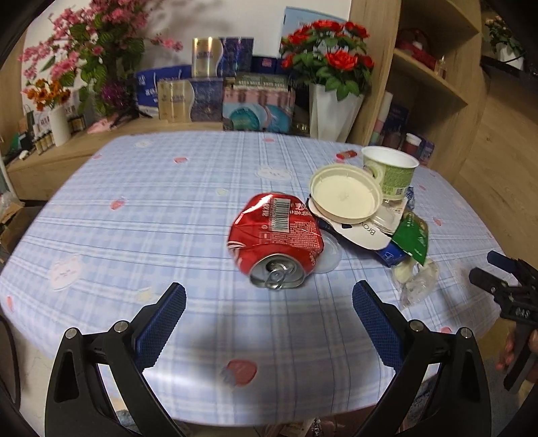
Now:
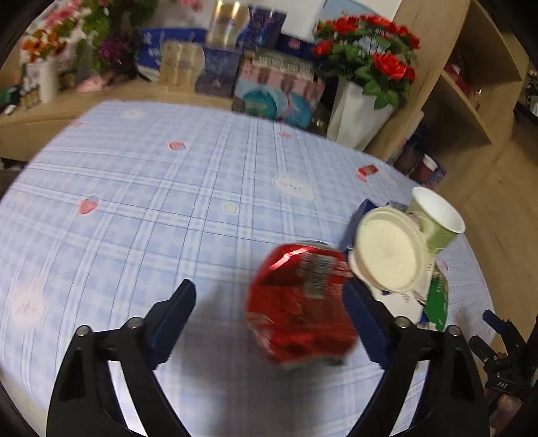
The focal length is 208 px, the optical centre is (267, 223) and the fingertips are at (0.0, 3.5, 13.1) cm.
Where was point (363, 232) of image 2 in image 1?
[318, 185]
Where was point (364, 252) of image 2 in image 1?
[320, 198]
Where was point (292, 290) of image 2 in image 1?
[260, 226]
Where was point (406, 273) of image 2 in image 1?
[363, 208]
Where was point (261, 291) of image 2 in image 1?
[236, 228]
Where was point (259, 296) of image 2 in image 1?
[235, 232]
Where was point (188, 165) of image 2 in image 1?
[190, 170]
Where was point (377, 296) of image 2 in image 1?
[337, 228]
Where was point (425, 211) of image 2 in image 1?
[372, 159]
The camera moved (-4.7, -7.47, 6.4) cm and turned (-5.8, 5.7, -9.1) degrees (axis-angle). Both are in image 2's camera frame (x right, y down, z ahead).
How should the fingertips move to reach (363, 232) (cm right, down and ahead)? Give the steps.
Same point in image 1: (318, 185)
Lens distortion: small
Without the rotation = (318, 185) rotated by (5.8, -5.7, 9.1) degrees = (304, 171)
Disparity in y = 171 - 232 = -61 px
Pixels from centre = 171 - 223 = -52 px
Depth = (focal length · move down - pixels from centre · move ahead) / disparity = (208 · (-7.47) - (-52) · 6.4) / (-61) = (-1553.76 - (-332.8)) / (-61) = -1220.96 / (-61) = 20.0 cm
Right of the camera ≈ 10.1 cm
Down from the camera ≈ 1.0 cm
From the fingertips = (right, down, depth) - fingertips = (10.1, 1.0, 20.0) - (0.0, 3.5, 13.1) = (10.1, -2.5, 6.9) cm
Between the fingers? no
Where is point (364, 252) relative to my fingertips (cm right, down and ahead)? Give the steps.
Same point in image 1: (320, 198)
Lens distortion: small
Without the rotation = (320, 198) rotated by (5.8, -5.7, 9.1) degrees = (304, 184)
Disparity in y = 184 - 252 = -68 px
Pixels from centre = 184 - 223 = -39 px
Depth = (focal length · move down - pixels from centre · move ahead) / disparity = (208 · (-7.47) - (-39) · 6.4) / (-68) = (-1553.76 - (-249.6)) / (-68) = -1304.16 / (-68) = 19.2 cm
Right of the camera ≈ 9.8 cm
Down from the camera ≈ 2.9 cm
From the fingertips = (right, down, depth) - fingertips = (9.8, 2.9, 19.2) - (0.0, 3.5, 13.1) = (9.8, -0.6, 6.1) cm
Between the fingers? no
